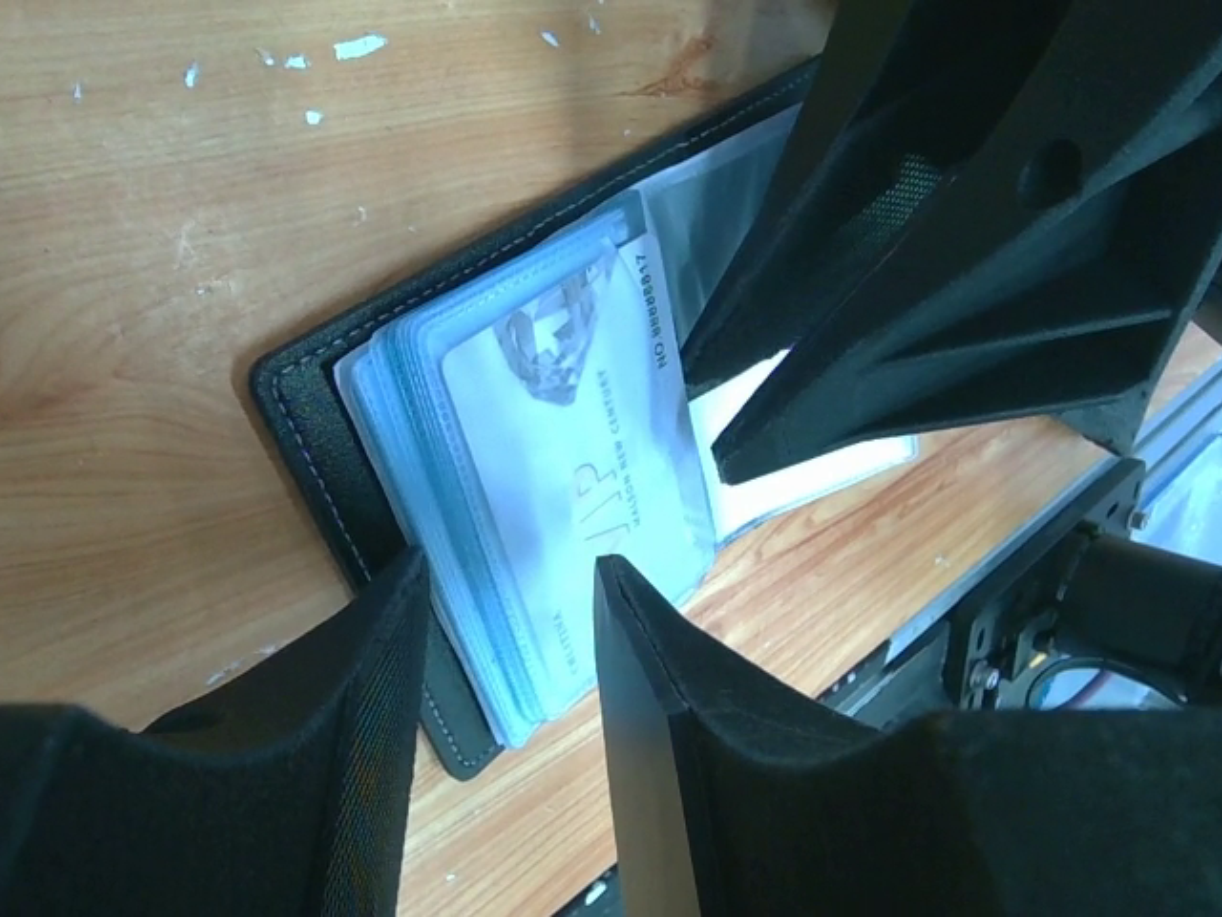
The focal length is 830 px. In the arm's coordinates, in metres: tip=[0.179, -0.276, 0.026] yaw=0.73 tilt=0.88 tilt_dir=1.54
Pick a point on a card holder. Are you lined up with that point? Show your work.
Card holder: at (291, 377)
Going straight down, the gripper lands at: (494, 556)
Gap right in the picture ≈ -0.036 m
Gap up in the picture ≈ 0.036 m
Picture right, in the arm's axes = (cos(yaw), sin(yaw)) = (cos(0.73), sin(0.73)) = (0.745, 0.667)
Picture up, in the arm's axes = (-sin(yaw), cos(yaw)) = (-0.667, 0.745)
Move = gap right * picture right + gap up * picture up = -0.036 * (0.745, 0.667) + 0.036 * (-0.667, 0.745) = (-0.051, 0.003) m
Target = tip + move = (0.179, -0.276) + (-0.051, 0.003) = (0.128, -0.273) m
Distance to move = sqrt((-0.051)^2 + 0.003^2) = 0.051 m
Lined up (within 0.02 m)? 0.051 >= 0.02, so no
